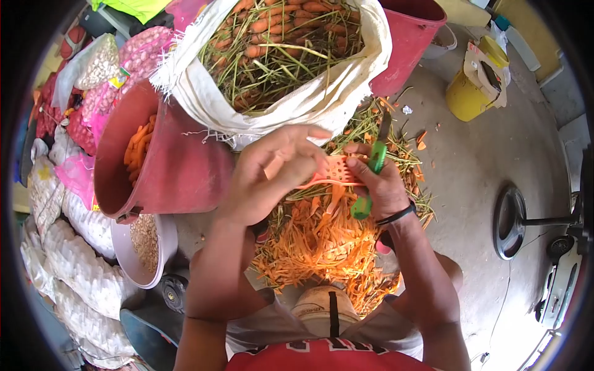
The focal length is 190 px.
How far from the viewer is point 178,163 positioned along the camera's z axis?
0.433 metres

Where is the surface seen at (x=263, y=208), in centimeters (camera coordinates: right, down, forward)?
(-3.8, 1.6, 17.4)

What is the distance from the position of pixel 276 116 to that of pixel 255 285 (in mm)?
749

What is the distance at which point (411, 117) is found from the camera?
812 mm

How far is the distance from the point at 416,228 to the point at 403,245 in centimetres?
3.4

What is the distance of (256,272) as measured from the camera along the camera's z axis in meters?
0.774

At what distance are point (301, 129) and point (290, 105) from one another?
0.151 m

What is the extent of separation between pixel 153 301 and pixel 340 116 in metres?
1.131

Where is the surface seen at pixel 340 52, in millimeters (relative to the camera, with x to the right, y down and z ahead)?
(80, -312, 341)

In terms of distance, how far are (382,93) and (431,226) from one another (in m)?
0.688

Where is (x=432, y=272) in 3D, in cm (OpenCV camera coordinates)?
(19.3, 12.3, 22.2)

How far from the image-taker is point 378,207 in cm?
25.9

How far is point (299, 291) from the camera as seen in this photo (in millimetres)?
761

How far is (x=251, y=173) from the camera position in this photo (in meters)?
0.176

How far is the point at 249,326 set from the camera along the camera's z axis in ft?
1.001

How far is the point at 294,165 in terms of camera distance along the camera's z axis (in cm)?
16.3

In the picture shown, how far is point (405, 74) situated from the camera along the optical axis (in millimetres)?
651

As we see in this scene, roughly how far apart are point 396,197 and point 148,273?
45.47 inches
